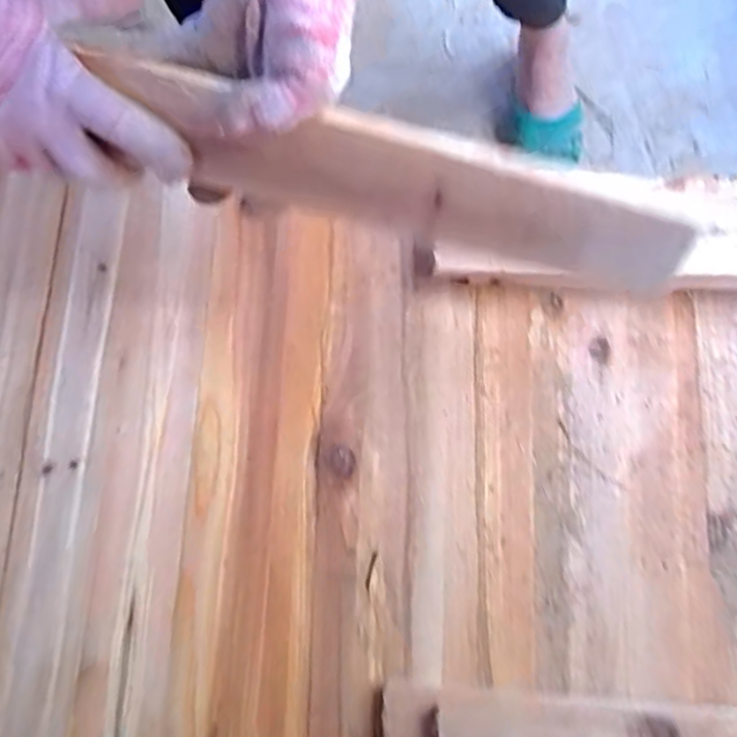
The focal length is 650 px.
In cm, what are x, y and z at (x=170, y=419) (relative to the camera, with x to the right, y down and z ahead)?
(-14.6, 3.7, 48.3)

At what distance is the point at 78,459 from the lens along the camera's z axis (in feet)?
1.56

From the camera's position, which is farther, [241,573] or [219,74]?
[241,573]

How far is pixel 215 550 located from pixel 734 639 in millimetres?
364

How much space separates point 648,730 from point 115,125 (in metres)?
0.48

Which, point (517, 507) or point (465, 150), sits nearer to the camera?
point (465, 150)

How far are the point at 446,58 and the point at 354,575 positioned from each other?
2.462ft

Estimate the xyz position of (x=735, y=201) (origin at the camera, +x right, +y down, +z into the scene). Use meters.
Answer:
(0.270, -0.123, 0.480)

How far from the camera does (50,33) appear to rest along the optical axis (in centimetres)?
35.0

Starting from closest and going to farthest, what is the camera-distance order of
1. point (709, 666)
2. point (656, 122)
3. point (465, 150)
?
point (465, 150) → point (709, 666) → point (656, 122)

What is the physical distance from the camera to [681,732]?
1.338 ft

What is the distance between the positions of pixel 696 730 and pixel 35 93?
1.776 feet

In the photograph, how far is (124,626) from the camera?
0.45m

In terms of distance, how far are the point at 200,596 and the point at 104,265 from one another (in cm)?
25.8

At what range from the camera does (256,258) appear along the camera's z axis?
1.673 feet

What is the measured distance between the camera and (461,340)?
49.5 centimetres

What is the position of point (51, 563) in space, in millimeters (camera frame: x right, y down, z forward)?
(-224, 138, 462)

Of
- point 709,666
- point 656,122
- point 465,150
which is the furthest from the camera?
point 656,122

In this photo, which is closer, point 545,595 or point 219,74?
point 219,74

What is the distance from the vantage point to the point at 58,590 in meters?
0.46

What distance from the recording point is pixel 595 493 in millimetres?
469

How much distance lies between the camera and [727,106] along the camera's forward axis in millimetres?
889

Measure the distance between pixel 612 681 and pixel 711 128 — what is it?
75.2 cm
